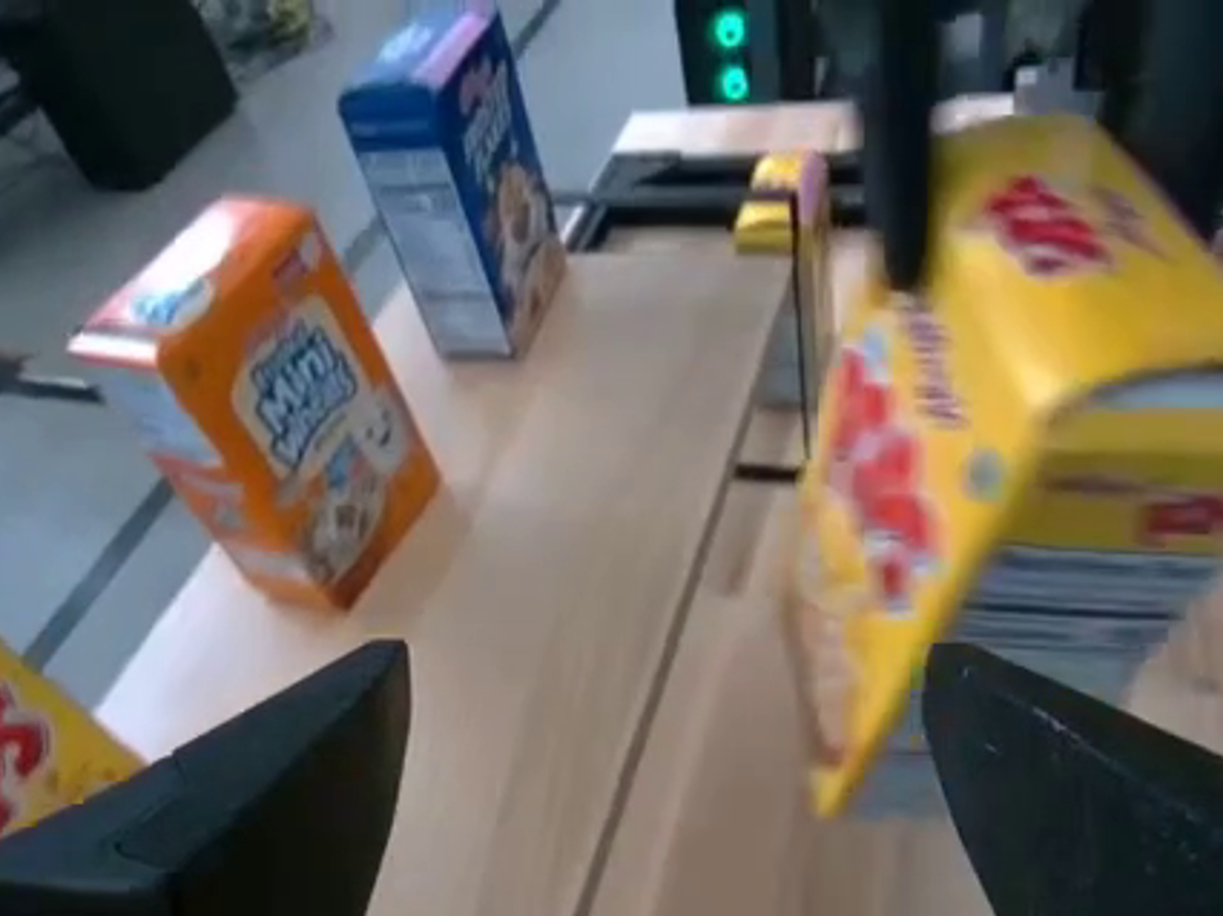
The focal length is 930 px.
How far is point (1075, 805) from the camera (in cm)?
7.8
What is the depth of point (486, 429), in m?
0.386
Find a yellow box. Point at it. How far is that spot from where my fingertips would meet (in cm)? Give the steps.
Where the fingertips would meet: pixel (681, 687), depth: about 11.0 cm
Yellow box: pixel (1063, 440), depth: about 11.7 cm
Ahead = object depth - fingertip depth = 11.7 - 11.0 = 0.7 cm
Right of the fingertips: about 4.9 cm
Down from the fingertips: about -3.0 cm
Straight-line distance = sqrt(ahead^2 + right^2 + down^2) = sqrt(0.7^2 + 4.9^2 + (-3.0)^2) = 5.8 cm
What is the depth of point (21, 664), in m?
0.233
